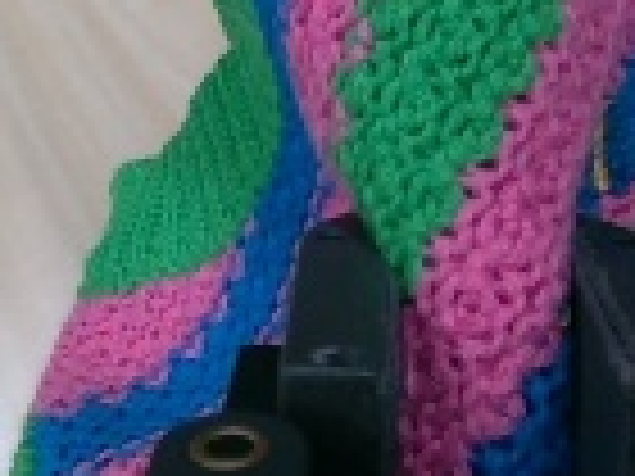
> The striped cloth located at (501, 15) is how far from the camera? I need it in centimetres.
That's 8.3 cm.
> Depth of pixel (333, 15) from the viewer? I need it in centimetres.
Estimated at 8.6 cm.
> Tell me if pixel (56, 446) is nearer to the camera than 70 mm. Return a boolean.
false
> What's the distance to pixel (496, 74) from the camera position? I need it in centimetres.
Around 8.3 cm.
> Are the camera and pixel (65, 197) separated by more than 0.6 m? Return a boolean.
false
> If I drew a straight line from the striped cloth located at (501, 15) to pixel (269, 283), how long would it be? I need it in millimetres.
My estimate is 51 mm.
